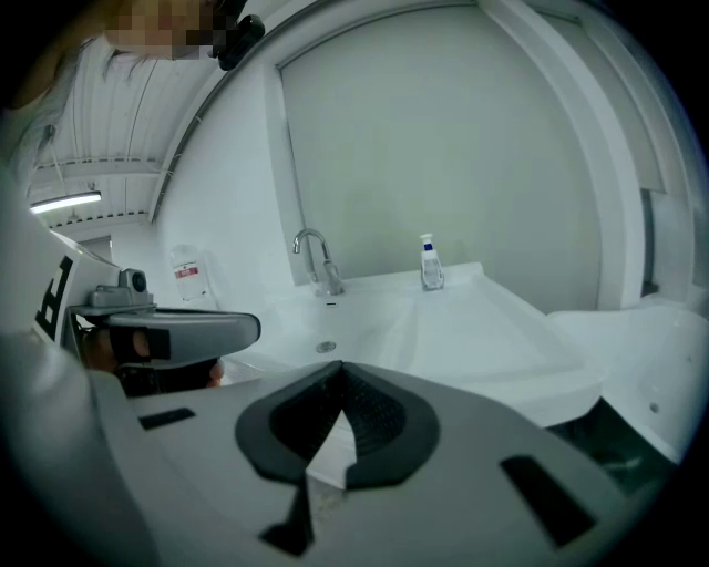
deeper of the point at x=214, y=254 and the point at x=285, y=225 = the point at x=214, y=254
the point at x=470, y=153 distance to camera = 48.1 cm
3D dist the point at x=433, y=250 to the point at x=214, y=254 = 137.2 cm
the point at x=319, y=298 range from camera = 62.8 cm
spatial distance the point at x=285, y=225 to the point at x=304, y=226 = 12.5 cm
